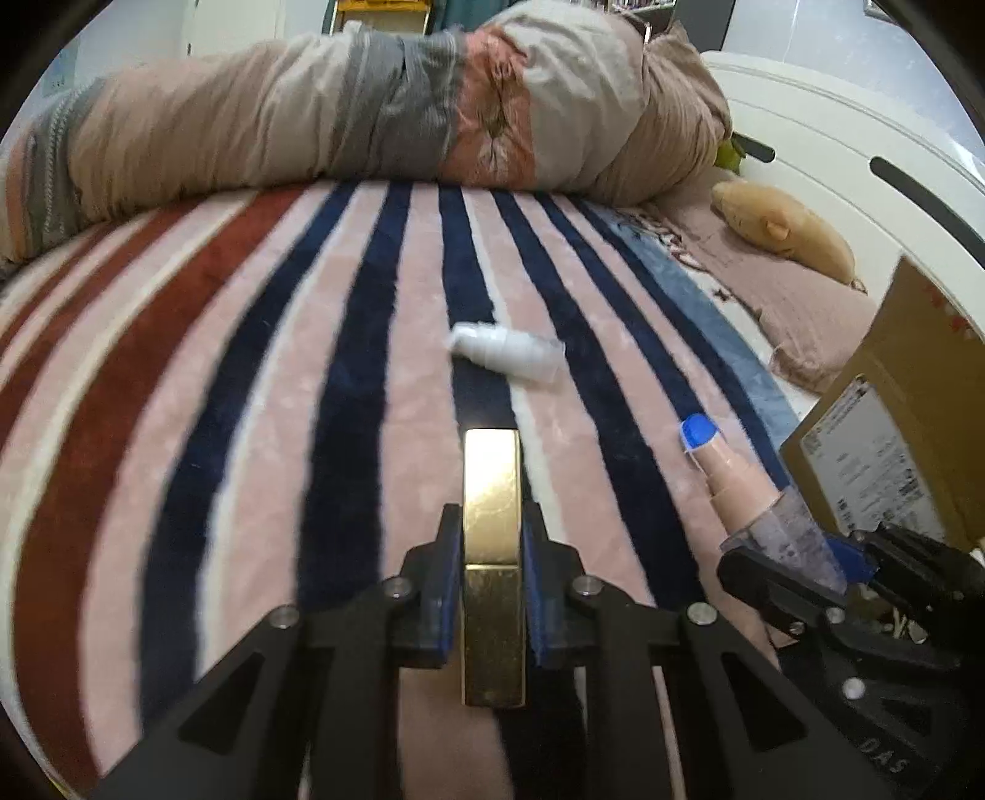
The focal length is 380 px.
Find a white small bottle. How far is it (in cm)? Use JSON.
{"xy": [508, 352], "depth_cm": 19.7}
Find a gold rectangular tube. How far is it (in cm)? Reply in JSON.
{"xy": [493, 542], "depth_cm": 11.1}
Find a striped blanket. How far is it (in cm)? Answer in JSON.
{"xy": [247, 431], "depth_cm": 14.7}
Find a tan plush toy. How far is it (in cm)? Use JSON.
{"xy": [782, 228], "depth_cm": 33.3}
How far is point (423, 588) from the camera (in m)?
0.080
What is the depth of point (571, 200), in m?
0.514
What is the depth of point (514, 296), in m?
0.265
